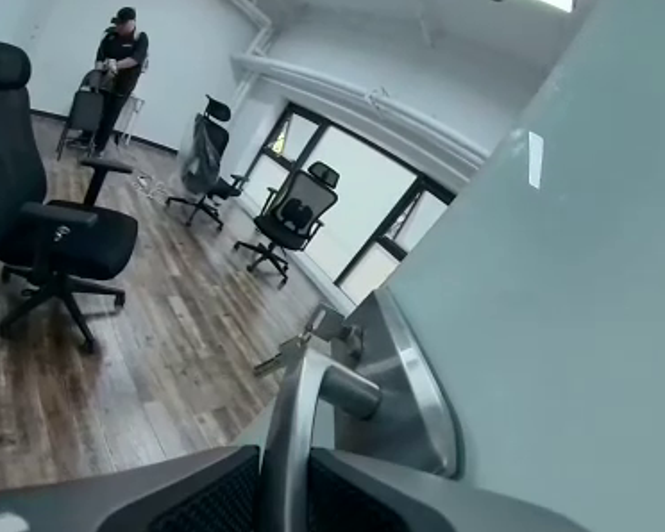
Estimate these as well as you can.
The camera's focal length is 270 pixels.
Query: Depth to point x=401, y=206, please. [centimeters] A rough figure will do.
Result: 296 cm.
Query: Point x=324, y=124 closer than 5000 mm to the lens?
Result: Yes.
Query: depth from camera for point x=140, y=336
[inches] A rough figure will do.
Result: 43 in.
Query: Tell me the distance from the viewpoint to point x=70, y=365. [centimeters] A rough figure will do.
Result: 73 cm.
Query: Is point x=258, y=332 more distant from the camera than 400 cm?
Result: No.
